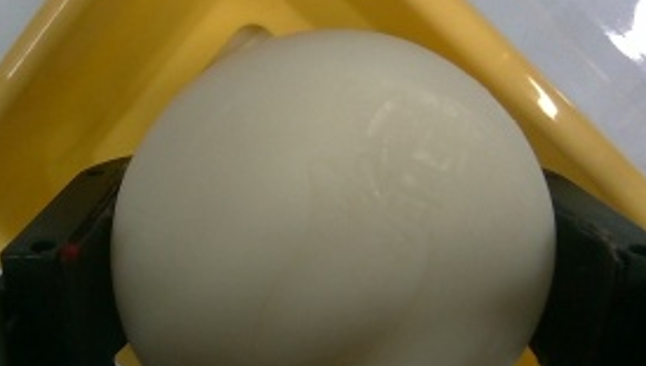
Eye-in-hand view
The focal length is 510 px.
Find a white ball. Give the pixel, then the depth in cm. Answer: (334,247), 6.9 centimeters
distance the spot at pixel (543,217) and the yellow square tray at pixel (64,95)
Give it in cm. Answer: About 9.1 centimeters
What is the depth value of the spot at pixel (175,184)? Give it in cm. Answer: About 7.1 centimeters
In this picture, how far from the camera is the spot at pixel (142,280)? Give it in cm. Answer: About 7.4 centimeters
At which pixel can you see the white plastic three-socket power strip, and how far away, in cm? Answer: Not in this picture
